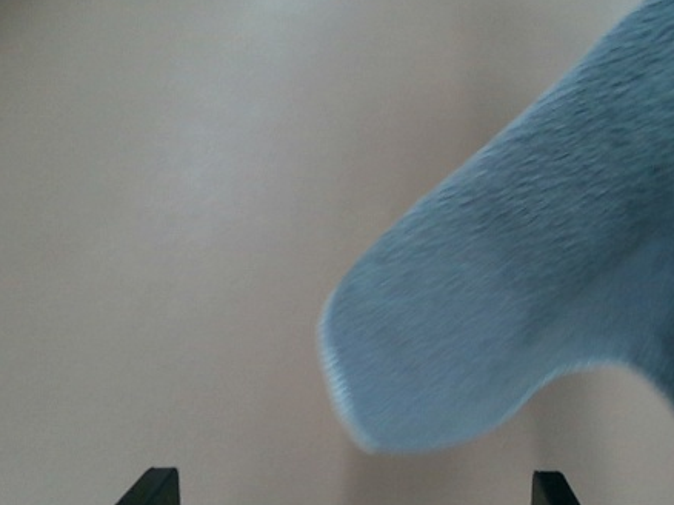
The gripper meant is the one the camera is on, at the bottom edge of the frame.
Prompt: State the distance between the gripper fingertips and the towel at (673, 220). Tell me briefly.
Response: Looks like 0.134 meters.

